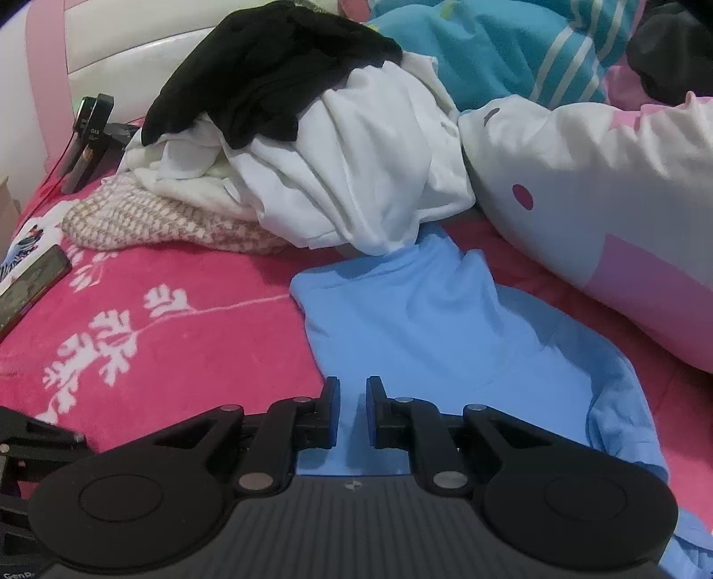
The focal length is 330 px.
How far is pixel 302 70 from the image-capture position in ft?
0.640

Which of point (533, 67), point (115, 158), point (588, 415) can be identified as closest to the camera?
point (588, 415)

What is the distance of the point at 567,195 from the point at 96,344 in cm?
33.5

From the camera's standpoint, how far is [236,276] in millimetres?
252

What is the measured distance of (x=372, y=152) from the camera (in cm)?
20.4

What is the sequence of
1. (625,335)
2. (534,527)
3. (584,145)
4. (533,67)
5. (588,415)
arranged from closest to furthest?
(534,527) → (584,145) → (588,415) → (625,335) → (533,67)

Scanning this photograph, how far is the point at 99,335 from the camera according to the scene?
0.201 metres

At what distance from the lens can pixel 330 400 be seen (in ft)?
0.337

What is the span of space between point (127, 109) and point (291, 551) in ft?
2.913

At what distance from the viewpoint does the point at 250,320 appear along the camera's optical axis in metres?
0.224

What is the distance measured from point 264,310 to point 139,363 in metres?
0.098

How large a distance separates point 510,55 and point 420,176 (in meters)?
0.200

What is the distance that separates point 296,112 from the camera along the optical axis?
7.35 inches

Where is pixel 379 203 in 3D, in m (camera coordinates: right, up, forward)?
(0.018, 0.070, 0.219)

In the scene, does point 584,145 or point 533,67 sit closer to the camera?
point 584,145

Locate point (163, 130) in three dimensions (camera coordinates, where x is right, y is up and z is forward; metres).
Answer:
(-0.193, 0.179, 0.265)

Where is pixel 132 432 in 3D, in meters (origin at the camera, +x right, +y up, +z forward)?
(-0.132, -0.076, 0.157)

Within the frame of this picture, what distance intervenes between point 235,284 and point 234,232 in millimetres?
43

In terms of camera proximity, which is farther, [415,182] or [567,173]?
[415,182]

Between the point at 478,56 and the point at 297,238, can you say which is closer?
the point at 297,238

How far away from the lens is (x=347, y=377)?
19.2 centimetres

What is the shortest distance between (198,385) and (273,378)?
4.8cm

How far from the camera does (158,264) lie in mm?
260
